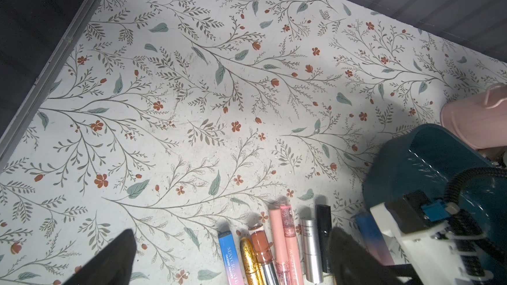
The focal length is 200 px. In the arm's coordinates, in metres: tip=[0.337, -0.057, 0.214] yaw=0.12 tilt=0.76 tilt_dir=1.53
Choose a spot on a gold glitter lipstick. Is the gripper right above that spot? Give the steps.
Gold glitter lipstick: pixel (252, 271)
Where the gripper would land: (209, 204)
Offset right in the picture: about 0.058 m
Offset up in the picture: about -0.078 m
Picture right, in the arm's axes = (cos(yaw), sin(yaw)) = (cos(0.12), sin(0.12)) = (0.993, 0.120)
Picture up, in the arm's axes = (-sin(yaw), cos(yaw)) = (-0.120, 0.993)
Move = offset right * picture right + offset up * picture up = 0.058 * (0.993, 0.120) + (-0.078) * (-0.120, 0.993) = (0.067, -0.070) m
Goal = tip + move = (0.337, -0.057) + (0.067, -0.070) = (0.404, -0.127) m
Distance to move = sqrt(0.067^2 + (-0.070)^2) = 0.097 m
Lined up (within 0.02 m)? 0.097 >= 0.02, so no
